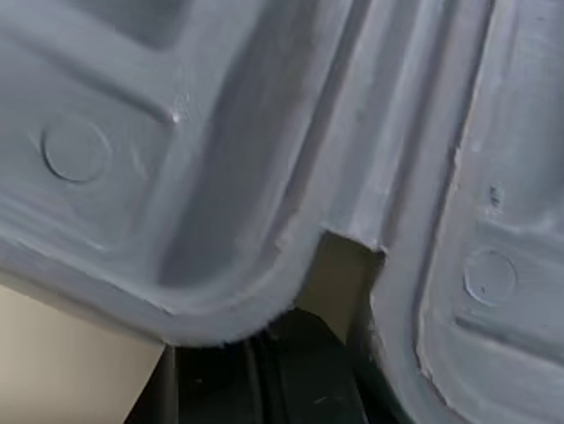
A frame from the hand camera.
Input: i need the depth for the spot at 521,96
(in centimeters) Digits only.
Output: 10.5
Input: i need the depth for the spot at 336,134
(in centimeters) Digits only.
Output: 8.6
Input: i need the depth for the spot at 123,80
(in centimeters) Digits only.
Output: 9.5
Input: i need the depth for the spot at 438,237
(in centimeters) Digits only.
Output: 8.0
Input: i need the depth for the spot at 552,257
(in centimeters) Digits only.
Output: 9.3
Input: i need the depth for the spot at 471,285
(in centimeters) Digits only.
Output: 8.7
